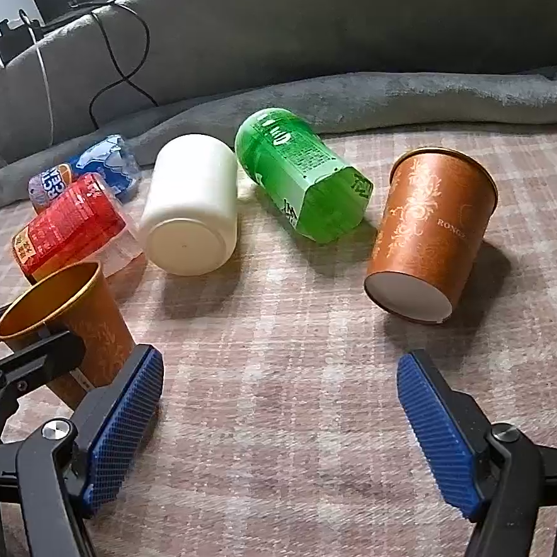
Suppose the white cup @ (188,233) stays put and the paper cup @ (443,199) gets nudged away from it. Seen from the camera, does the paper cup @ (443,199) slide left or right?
right
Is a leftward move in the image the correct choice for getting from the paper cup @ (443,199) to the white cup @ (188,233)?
yes
